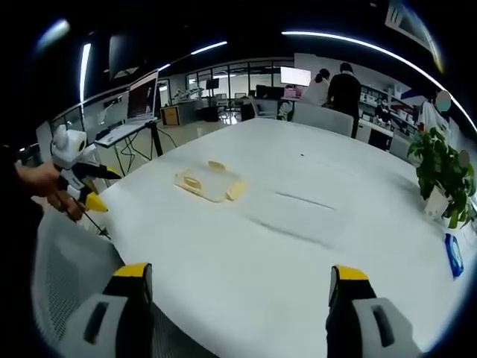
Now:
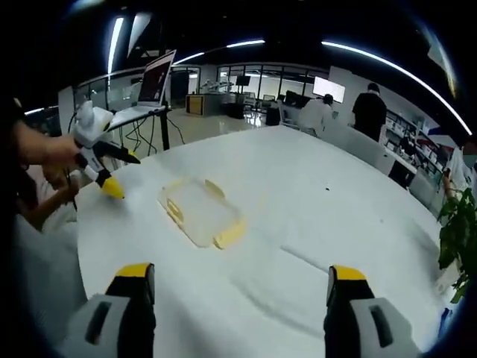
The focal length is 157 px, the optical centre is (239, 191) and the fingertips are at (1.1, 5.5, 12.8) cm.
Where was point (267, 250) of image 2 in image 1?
[266, 195]
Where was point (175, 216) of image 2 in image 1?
[192, 188]
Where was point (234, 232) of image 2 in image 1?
[240, 187]
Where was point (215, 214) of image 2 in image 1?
[221, 181]
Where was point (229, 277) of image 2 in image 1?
[243, 216]
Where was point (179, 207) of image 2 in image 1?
[196, 179]
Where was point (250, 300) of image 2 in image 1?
[263, 226]
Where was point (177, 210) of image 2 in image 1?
[194, 182]
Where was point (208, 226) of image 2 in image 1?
[219, 188]
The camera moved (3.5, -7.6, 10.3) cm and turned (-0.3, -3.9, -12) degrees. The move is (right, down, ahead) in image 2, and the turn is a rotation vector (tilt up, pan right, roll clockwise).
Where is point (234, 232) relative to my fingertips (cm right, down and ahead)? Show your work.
In image 1: (240, 187)
Lens distortion: small
Corrected for the turn = (240, 187) rotated by (0.3, 3.9, 12) degrees = (252, 188)
Disparity in y = 188 - 232 = -44 px
Pixels from centre = 188 - 191 = -3 px
Depth = (focal length · move down - pixels from centre · move ahead) / disparity = (157 · (-7.6) - (-3) · 10.3) / (-44) = (-1193.2 - (-30.9)) / (-44) = -1162.3 / (-44) = 26.4 cm
Right of the camera ≈ -0.8 cm
Down from the camera ≈ 7.1 cm
From the fingertips = (right, down, depth) - fingertips = (-0.8, 7.1, 26.4) - (1.1, 5.5, 12.8) = (-1.9, 1.6, 13.6) cm
If I closed now, would that point be between the fingertips? no
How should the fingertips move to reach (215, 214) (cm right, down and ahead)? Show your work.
In image 1: (221, 181)
Lens distortion: small
Corrected for the turn = (221, 181) rotated by (0.3, 3.9, 12) degrees = (234, 178)
Disparity in y = 178 - 214 = -36 px
Pixels from centre = 178 - 191 = -13 px
Depth = (focal length · move down - pixels from centre · move ahead) / disparity = (157 · (-7.6) - (-13) · 10.3) / (-36) = (-1193.2 - (-133.9)) / (-36) = -1059.3 / (-36) = 29.4 cm
Right of the camera = (x - centre x) · depth / focal length = (215 - 239) · 29.4 / 157 = -4.5 cm
Down from the camera = (y - centre y) · depth / focal length = (214 - 191) · 29.4 / 157 = 4.3 cm
From the fingertips = (right, down, depth) - fingertips = (-4.5, 4.3, 29.4) - (1.1, 5.5, 12.8) = (-5.6, -1.2, 16.6) cm
If I closed now, would that point be between the fingertips? no
